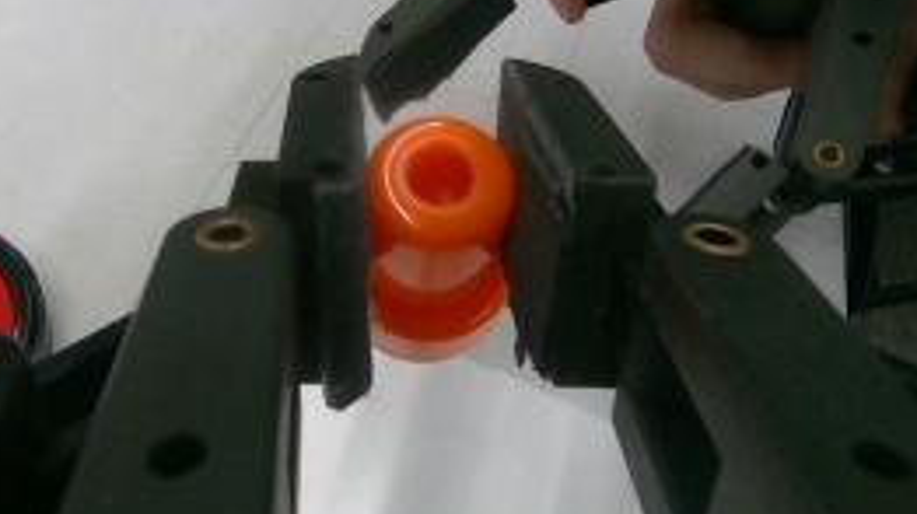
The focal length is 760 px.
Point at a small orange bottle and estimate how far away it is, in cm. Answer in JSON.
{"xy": [442, 187], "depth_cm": 10.5}
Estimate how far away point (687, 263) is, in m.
0.073
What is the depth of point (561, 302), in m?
0.086
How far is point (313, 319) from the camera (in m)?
0.086
